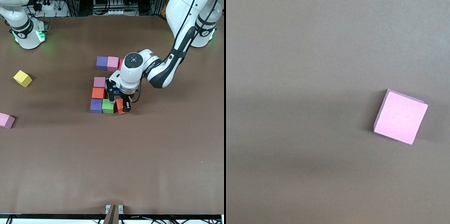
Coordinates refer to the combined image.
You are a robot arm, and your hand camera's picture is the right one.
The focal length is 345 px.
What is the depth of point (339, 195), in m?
0.592
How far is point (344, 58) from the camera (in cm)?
53.8
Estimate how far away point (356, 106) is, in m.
0.554
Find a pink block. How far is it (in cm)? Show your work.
Pixel: (400, 116)
Edge pixels: (378, 109), (420, 125)
Size in the image = √((420 - 378)² + (125 - 109)²) = 45 px
True size ≈ 6.3 cm
Distance from the camera = focal length × true size / size in the image = 345 × 6.3 / 45 = 48.3 cm
